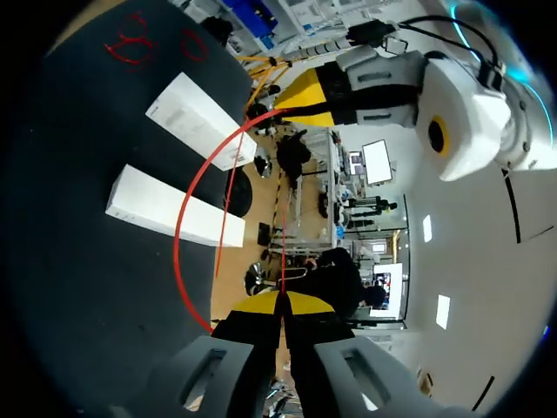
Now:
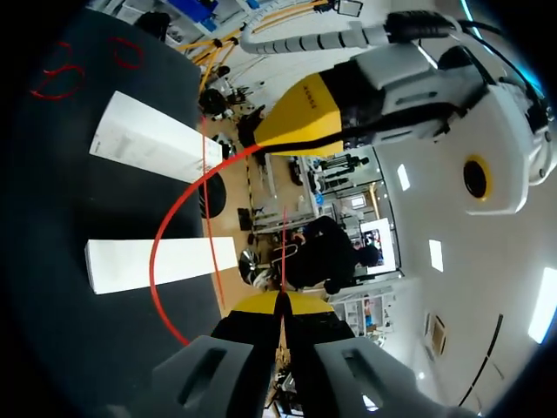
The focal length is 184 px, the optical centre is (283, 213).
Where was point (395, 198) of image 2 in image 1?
[415, 248]
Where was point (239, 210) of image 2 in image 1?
[261, 224]
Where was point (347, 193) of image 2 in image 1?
[370, 236]
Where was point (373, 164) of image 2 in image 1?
[401, 211]
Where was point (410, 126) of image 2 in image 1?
[386, 109]
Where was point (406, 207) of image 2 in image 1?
[424, 259]
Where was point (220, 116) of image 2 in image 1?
[263, 131]
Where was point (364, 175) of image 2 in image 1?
[390, 221]
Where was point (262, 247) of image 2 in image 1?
[273, 266]
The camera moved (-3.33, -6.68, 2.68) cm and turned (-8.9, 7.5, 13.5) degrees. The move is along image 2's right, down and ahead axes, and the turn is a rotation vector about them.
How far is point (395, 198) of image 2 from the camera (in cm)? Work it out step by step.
Same point in image 1: (415, 248)
Lens distortion: too large to triangulate
Depth by eye ≈ 462.9 cm
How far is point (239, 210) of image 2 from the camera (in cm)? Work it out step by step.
Same point in image 1: (261, 224)
Lens distortion: small
Corrected for the turn = (261, 224) rotated by (8.9, -7.5, -13.5) degrees = (236, 203)
Disparity in y = 203 − 210 = -7 px, too small to triangulate
Depth by eye ≈ 190.0 cm
